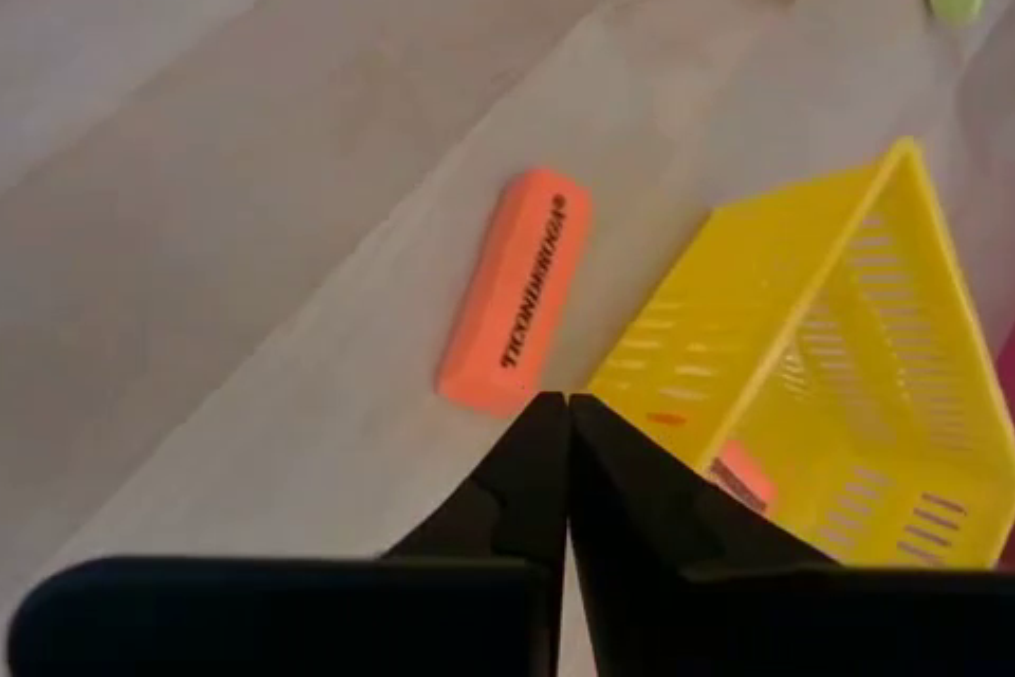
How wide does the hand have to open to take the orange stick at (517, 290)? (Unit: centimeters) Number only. 2.3
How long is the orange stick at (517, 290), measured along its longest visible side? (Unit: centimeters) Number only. 5.9
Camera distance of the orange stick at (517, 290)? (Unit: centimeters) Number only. 16.1
